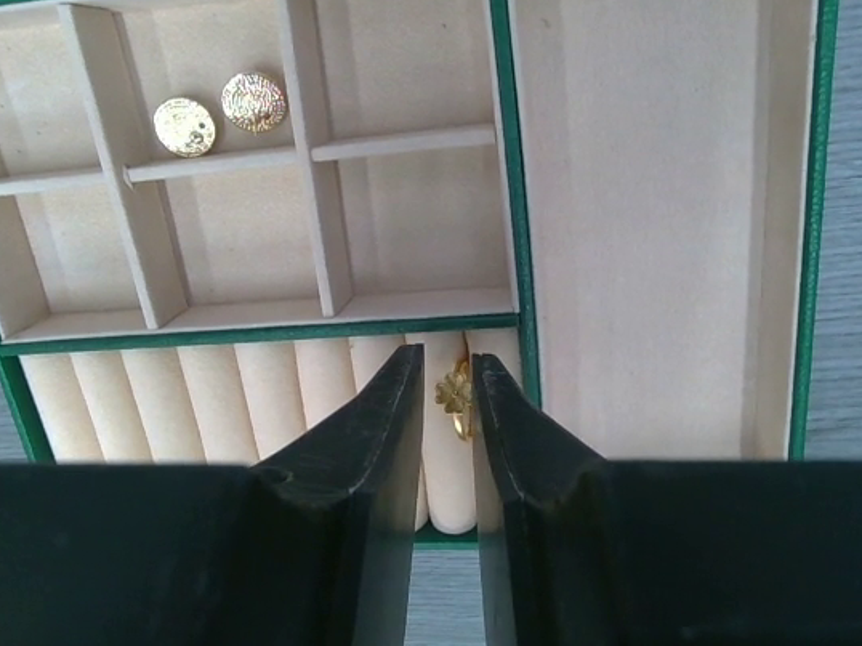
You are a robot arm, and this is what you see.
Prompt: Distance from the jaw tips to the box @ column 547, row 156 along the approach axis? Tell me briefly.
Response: 4.4 cm.

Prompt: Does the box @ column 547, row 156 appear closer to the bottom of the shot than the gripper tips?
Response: No.

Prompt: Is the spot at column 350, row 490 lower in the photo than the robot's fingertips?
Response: Yes.

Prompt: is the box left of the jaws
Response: No.

